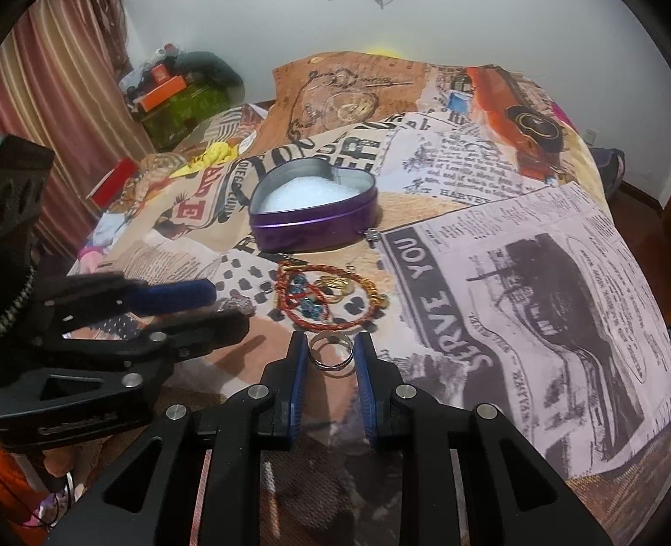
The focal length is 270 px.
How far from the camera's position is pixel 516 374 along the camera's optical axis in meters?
0.098

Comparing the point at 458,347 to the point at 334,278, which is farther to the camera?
the point at 334,278

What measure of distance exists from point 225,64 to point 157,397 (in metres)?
1.784

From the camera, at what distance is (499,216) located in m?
0.191

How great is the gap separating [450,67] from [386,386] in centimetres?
87.0

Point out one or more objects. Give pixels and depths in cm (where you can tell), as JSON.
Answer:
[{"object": "newspaper-print bed cover", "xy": [529, 257], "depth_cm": 15.7}, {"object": "plain ring", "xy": [329, 350]}]

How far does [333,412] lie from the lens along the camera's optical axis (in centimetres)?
10.9

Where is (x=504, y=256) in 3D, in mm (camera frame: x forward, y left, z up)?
(163, -120, 12)

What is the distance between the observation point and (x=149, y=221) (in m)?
0.305

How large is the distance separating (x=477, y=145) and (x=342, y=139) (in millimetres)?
160

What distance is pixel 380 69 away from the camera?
51.0 cm

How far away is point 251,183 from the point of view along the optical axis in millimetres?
310

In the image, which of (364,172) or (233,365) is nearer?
(233,365)

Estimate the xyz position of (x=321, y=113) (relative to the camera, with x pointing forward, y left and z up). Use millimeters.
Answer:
(512, 28, 349)

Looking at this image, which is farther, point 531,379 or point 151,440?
point 531,379

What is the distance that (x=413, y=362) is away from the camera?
0.127 meters

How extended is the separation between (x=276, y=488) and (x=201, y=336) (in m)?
0.072

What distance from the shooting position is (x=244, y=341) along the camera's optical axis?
5.63 inches
